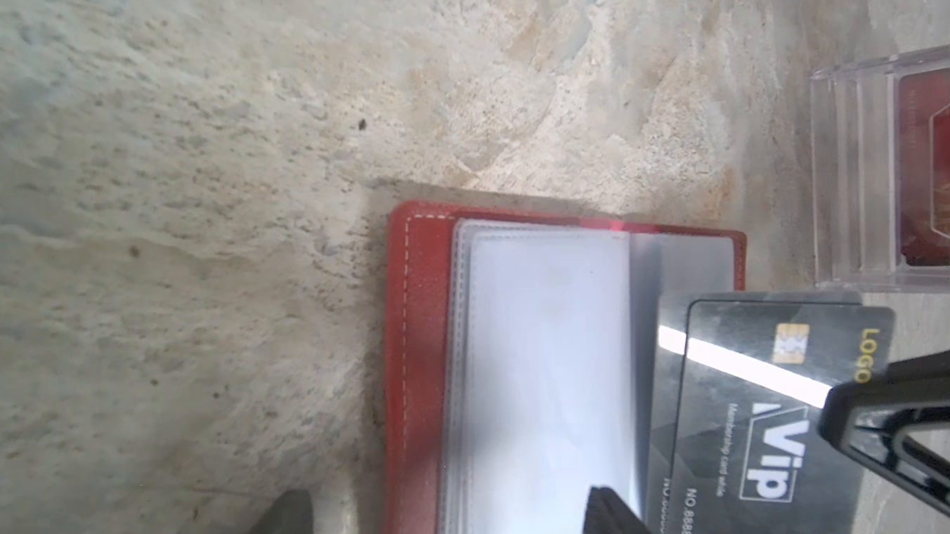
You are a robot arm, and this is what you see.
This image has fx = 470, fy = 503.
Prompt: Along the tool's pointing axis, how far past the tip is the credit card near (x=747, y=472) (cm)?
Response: 3.9

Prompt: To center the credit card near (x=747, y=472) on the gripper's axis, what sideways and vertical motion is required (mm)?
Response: right by 95, then down by 41

